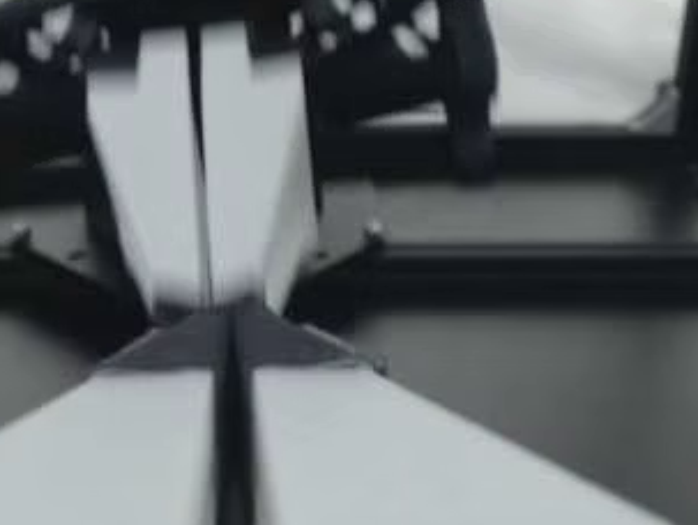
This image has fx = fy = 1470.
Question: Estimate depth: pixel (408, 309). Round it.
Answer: About 76 centimetres.

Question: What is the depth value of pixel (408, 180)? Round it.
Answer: About 89 centimetres.

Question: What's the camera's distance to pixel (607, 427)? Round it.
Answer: About 67 centimetres.

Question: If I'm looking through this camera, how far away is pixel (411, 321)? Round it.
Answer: About 74 centimetres.

